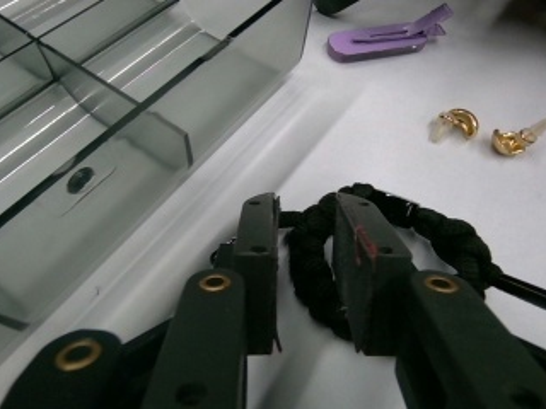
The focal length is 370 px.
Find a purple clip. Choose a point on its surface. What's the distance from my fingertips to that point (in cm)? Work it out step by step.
Where the fingertips would meet: pixel (301, 229), depth ≈ 11.4 cm
Purple clip: pixel (396, 38), depth ≈ 15.5 cm
Ahead = object depth - fingertip depth = 15.5 - 11.4 = 4.1 cm
Right of the fingertips ≈ 4.4 cm
Down from the fingertips ≈ -7.8 cm
Straight-line distance = √(ahead² + right² + down²) = √(4.1² + 4.4² + (-7.8)²) = 9.8 cm
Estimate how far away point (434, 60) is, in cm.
16.0
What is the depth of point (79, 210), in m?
0.08
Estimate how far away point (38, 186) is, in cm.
6.6
